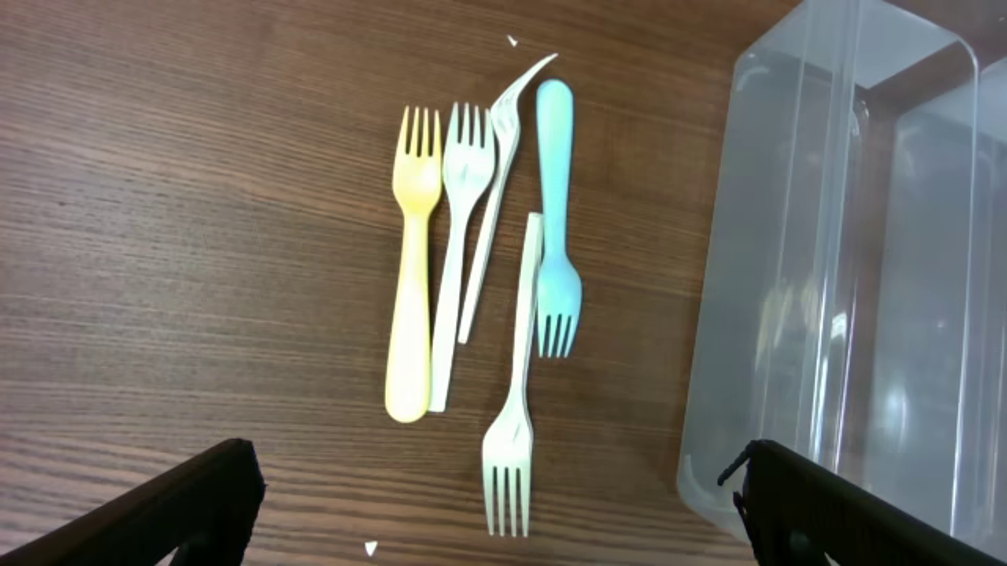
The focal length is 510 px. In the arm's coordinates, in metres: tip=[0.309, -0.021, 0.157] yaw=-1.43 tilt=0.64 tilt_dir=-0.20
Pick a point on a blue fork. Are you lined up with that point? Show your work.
Blue fork: at (560, 291)
Where the gripper would land if lowered straight down: (421, 395)
Gap right in the image ≈ 0.072 m
Gap up in the image ≈ 0.053 m
Image right, in the arm's axes = (cos(yaw), sin(yaw)) = (cos(-1.43), sin(-1.43)) = (0.140, -0.990)
Image up, in the arm's axes = (-sin(yaw), cos(yaw)) = (0.990, 0.140)
Move = gap right · image right + gap up · image up = 0.072 · (0.140, -0.990) + 0.053 · (0.990, 0.140) = (0.063, -0.064) m
Target = tip + move = (0.309, -0.021) + (0.063, -0.064) = (0.372, -0.085) m
Distance to move = √(0.063² + (-0.064)²) = 0.090 m
Lined up (within 0.02 m)? 0.090 ≥ 0.02, so no
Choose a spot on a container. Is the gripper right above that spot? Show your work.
Container: at (852, 332)
Where the gripper would land if lowered straight down: (421, 395)
Gap right in the image ≈ 0.282 m
Gap up in the image ≈ 0.036 m
Image right, in the arm's axes = (cos(yaw), sin(yaw)) = (cos(-1.43), sin(-1.43)) = (0.140, -0.990)
Image up, in the arm's axes = (-sin(yaw), cos(yaw)) = (0.990, 0.140)
Move = gap right · image right + gap up · image up = 0.282 · (0.140, -0.990) + 0.036 · (0.990, 0.140) = (0.075, -0.274) m
Target = tip + move = (0.309, -0.021) + (0.075, -0.274) = (0.384, -0.295) m
Distance to move = √(0.075² + (-0.274)²) = 0.284 m
Lined up (within 0.02 m)? 0.284 ≥ 0.02, so no
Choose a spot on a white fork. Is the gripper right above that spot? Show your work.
White fork: at (509, 439)
Where the gripper would land if lowered straight down: (421, 395)
Gap right in the image ≈ 0.045 m
Gap up in the image ≈ -0.023 m
Image right, in the arm's axes = (cos(yaw), sin(yaw)) = (cos(-1.43), sin(-1.43)) = (0.140, -0.990)
Image up, in the arm's axes = (-sin(yaw), cos(yaw)) = (0.990, 0.140)
Move = gap right · image right + gap up · image up = 0.045 · (0.140, -0.990) + (-0.023) · (0.990, 0.140) = (-0.016, -0.048) m
Target = tip + move = (0.309, -0.021) + (-0.016, -0.048) = (0.293, -0.069) m
Distance to move = √((-0.016)² + (-0.048)²) = 0.051 m
Lined up (within 0.02 m)? 0.051 ≥ 0.02, so no
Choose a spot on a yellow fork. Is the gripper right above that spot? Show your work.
Yellow fork: at (417, 162)
Where the gripper would land if lowered straight down: (421, 395)
Gap right in the image ≈ -0.005 m
Gap up in the image ≈ 0.120 m
Image right, in the arm's axes = (cos(yaw), sin(yaw)) = (cos(-1.43), sin(-1.43)) = (0.140, -0.990)
Image up, in the arm's axes = (-sin(yaw), cos(yaw)) = (0.990, 0.140)
Move = gap right · image right + gap up · image up = -0.005 · (0.140, -0.990) + 0.120 · (0.990, 0.140) = (0.118, 0.022) m
Target = tip + move = (0.309, -0.021) + (0.118, 0.022) = (0.427, 0.001) m
Distance to move = √(0.118² + 0.022²) = 0.120 m
Lined up (within 0.02 m)? 0.120 ≥ 0.02, so no
